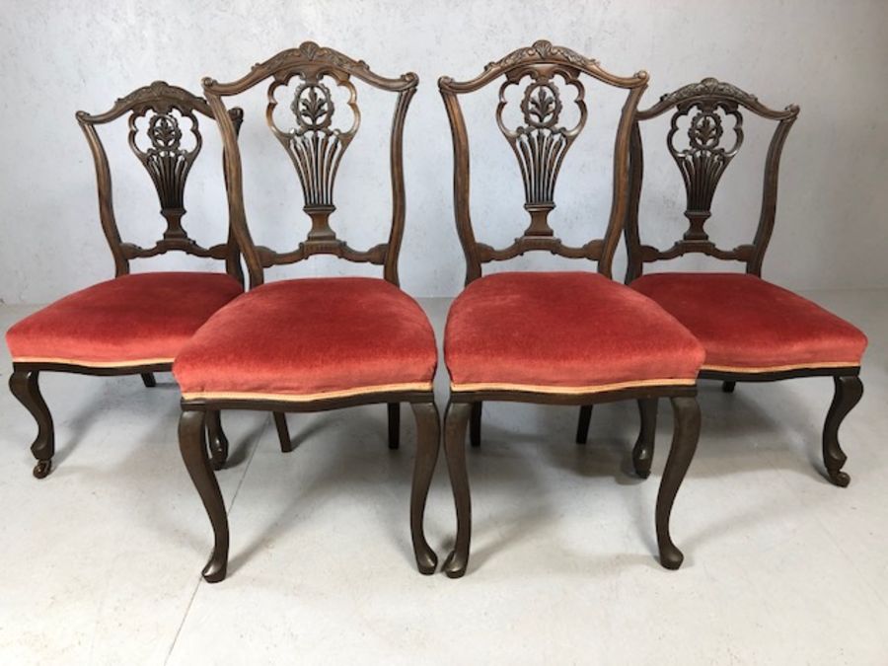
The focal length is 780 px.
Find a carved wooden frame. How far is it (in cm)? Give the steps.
Position in the image: (314, 243)
Edge pixels: (223, 578), (314, 45)
Size in the image = sqrt((314 - 223)**2 + (578 - 45)**2) = 541 px
Physical size ~ 109.9 cm
Distance from the camera = focal length * physical size / size in the image = 780 * 109.9 / 541 = 158.5 cm
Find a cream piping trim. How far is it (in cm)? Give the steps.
Position in the image: (310, 396)
Edge pixels: (184, 398), (430, 388)
Size in the image = sqrt((430 - 184)**2 + (398 - 388)**2) = 246 px
Physical size ~ 41.8 cm
Distance from the camera = focal length * physical size / size in the image = 780 * 41.8 / 246 = 132.5 cm
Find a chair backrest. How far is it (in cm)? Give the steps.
Position in the image: (314, 150)
Edge pixels: (306, 41), (322, 253)
Size in the image = sqrt((322 - 306)**2 + (253 - 41)**2) = 213 px
Physical size ~ 44.7 cm
Distance from the camera = focal length * physical size / size in the image = 780 * 44.7 / 213 = 163.7 cm
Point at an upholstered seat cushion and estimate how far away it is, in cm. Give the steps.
Position in the image: (311, 342)
Edge pixels: (177, 358), (433, 333)
Size in the image = sqrt((433 - 177)**2 + (358 - 333)**2) = 257 px
Physical size ~ 43.6 cm
Distance from the camera = focal length * physical size / size in the image = 780 * 43.6 / 257 = 132.3 cm
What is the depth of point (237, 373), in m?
1.286
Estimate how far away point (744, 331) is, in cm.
151.2
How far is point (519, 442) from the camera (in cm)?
183.3
